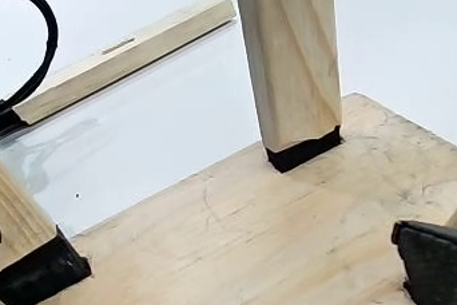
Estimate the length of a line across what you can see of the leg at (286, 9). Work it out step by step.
Physical size ≈ 3.8 cm
Opposite edges: (242, 17), (333, 2)
Apparent size = √((333 − 242)² + (17 − 2)²) = 92 px
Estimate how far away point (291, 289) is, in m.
0.15
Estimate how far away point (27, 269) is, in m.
0.18
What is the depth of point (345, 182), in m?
0.19
